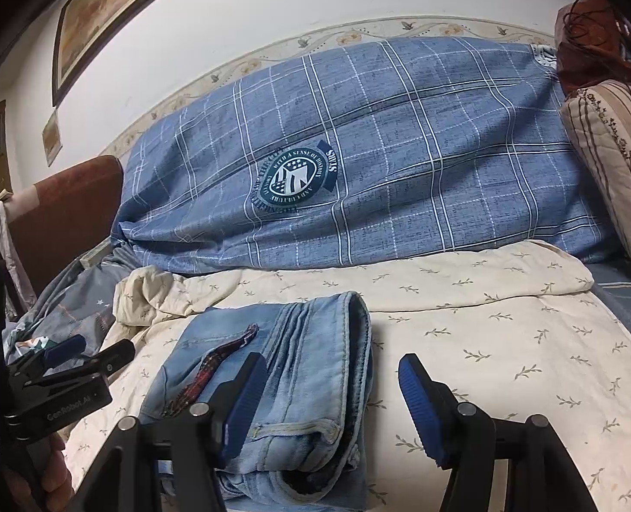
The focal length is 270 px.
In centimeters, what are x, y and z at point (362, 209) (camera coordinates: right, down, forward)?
(7.2, -7.2, 40.0)

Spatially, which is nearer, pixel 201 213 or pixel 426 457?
pixel 426 457

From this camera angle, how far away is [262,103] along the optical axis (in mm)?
455

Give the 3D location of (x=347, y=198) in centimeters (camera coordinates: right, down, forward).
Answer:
(4.9, -8.9, 40.2)

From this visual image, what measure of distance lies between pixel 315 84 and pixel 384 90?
127mm

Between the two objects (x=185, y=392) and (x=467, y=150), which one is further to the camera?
(x=467, y=150)

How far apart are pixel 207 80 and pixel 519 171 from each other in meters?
0.894

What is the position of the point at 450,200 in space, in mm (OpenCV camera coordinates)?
(208, -92, 372)

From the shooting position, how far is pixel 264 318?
0.805 ft

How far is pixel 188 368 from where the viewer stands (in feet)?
0.701

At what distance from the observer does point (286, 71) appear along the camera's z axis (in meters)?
0.442

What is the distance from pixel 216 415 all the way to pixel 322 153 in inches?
17.09

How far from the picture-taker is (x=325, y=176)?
417 millimetres

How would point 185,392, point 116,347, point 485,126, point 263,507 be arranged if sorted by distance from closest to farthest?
1. point 263,507
2. point 116,347
3. point 185,392
4. point 485,126

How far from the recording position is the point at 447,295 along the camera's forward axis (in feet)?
0.930

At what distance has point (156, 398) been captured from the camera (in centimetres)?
18.2

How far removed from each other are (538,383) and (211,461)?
23.4 cm

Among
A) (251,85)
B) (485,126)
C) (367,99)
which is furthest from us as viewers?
(251,85)

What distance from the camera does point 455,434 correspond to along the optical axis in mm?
58

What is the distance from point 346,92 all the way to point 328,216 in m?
0.236

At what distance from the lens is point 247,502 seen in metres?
0.127

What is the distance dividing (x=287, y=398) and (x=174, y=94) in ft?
3.317

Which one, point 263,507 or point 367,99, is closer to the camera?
point 263,507
